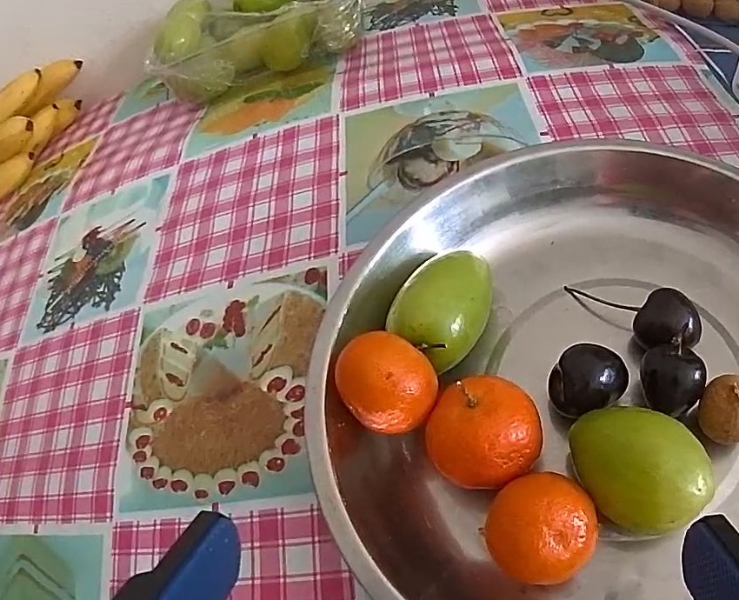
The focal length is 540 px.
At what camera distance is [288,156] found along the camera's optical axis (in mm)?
341

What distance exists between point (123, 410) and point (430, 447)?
17.7 cm

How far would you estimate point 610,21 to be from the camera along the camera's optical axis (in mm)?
364

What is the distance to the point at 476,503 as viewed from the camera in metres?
0.184

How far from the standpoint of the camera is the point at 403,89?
1.144 feet

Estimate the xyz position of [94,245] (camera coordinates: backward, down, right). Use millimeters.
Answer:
(-356, -44, -204)

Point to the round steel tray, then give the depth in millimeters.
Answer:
(621,198), 234 millimeters

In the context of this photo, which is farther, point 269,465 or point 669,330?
point 269,465

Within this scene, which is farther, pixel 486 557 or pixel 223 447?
pixel 223 447

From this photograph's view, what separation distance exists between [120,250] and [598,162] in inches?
11.84

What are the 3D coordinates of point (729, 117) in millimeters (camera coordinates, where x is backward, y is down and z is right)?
(-267, -123, 219)

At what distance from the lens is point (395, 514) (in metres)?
0.179

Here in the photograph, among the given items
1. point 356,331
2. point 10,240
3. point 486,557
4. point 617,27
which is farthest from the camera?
point 10,240

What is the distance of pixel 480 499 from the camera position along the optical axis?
0.185 meters

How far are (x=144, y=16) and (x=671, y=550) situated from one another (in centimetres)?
61.2

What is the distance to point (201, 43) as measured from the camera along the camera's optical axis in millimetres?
403

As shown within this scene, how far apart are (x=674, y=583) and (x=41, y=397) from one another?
1.141 feet

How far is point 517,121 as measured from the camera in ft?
0.997
